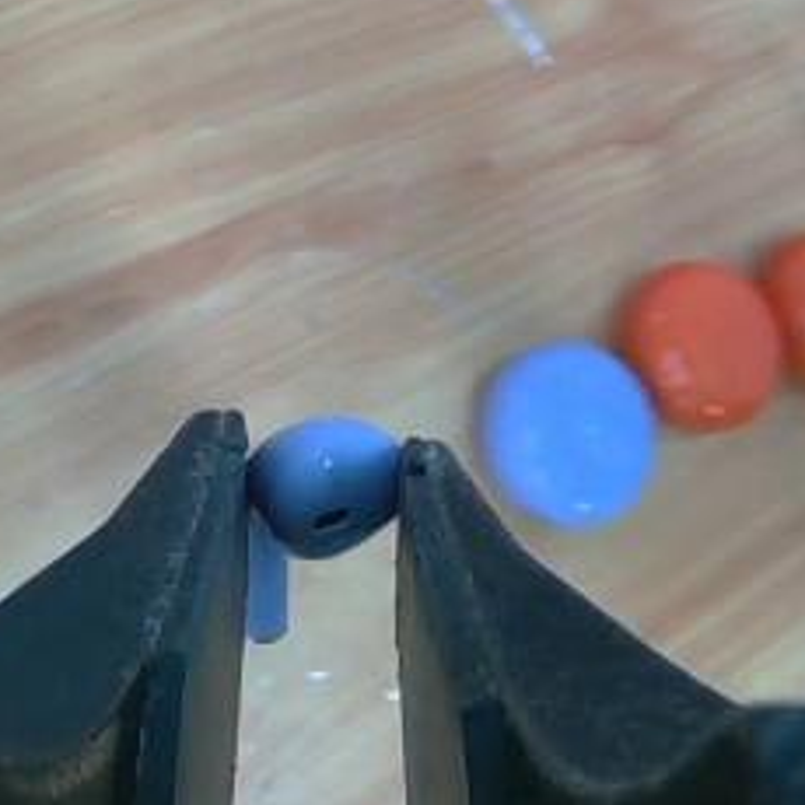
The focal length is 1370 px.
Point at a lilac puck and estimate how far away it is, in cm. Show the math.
Position in the image: (565, 421)
Edges: (568, 344), (568, 526)
Span in pixels = 526 - 344 = 182 px
Real span ≈ 4.7 cm
Depth = focal length × real span / span in pixels = 1370 × 4.7 / 182 = 35.4 cm
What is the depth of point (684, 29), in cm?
43.1
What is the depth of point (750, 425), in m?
0.40
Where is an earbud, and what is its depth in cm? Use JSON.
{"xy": [323, 474], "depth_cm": 13.9}
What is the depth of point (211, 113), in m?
0.36
